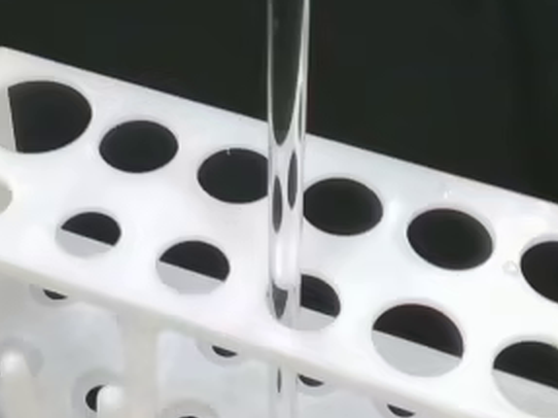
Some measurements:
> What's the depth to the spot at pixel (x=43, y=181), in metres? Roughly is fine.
0.31 metres
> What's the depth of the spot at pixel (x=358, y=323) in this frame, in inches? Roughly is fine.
11 inches
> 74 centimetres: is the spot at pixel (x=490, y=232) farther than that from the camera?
nope
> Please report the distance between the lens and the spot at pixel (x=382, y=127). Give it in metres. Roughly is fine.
0.45 metres
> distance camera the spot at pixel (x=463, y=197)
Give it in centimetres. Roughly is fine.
31 centimetres
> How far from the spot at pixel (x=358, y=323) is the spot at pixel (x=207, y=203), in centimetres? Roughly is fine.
5 centimetres
